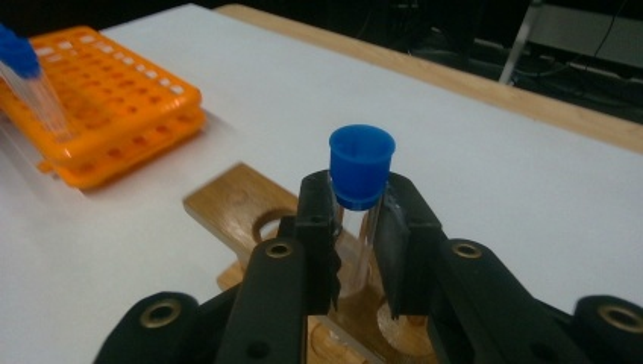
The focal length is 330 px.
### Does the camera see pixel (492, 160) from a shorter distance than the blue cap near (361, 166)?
no

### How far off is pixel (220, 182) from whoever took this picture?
about 15.3 centimetres

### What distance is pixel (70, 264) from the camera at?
about 22.0 centimetres

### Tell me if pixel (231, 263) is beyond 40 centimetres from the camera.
no

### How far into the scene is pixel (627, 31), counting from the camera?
about 124.1 centimetres

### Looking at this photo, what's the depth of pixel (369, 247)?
about 8.7 centimetres

